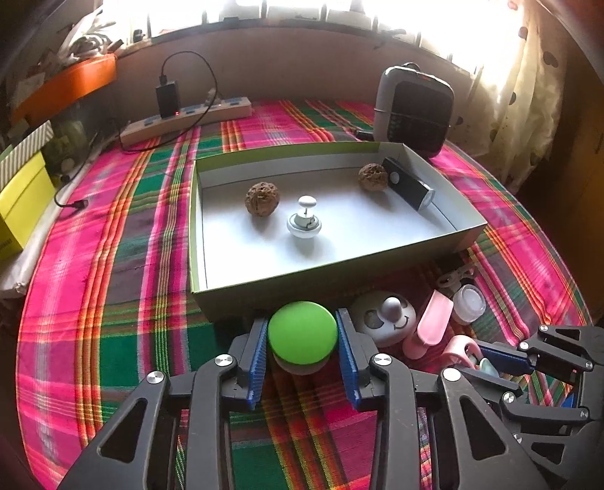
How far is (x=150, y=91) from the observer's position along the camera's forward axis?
0.352m

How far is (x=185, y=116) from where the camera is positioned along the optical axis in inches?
12.40

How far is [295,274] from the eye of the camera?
116 mm

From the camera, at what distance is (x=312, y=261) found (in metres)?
0.166

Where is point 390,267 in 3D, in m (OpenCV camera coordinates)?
(0.059, 0.007, 0.148)

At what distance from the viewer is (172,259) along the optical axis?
0.159 metres

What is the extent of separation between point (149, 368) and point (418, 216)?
10.16 inches

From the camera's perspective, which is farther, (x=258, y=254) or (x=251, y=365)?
(x=258, y=254)

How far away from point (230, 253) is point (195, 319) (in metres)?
0.055

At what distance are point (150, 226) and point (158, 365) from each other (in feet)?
0.417

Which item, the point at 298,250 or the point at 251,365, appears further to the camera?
the point at 298,250

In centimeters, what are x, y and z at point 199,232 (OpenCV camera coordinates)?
(-7.6, -1.8, 16.2)

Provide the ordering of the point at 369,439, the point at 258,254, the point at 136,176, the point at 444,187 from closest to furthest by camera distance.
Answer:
the point at 369,439, the point at 258,254, the point at 444,187, the point at 136,176

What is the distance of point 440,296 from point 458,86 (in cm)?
79.6

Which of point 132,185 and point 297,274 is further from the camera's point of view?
point 132,185

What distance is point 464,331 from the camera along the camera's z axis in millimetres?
137

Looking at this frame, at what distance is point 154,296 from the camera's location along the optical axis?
0.139 meters

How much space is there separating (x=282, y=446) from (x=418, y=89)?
15.01 inches

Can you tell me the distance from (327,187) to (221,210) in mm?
105

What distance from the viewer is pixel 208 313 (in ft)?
0.395

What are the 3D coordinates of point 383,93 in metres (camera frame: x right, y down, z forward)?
(0.109, -0.217, 0.241)

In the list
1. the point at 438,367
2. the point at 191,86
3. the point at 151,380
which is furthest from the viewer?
the point at 191,86

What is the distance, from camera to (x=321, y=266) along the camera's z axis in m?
0.118
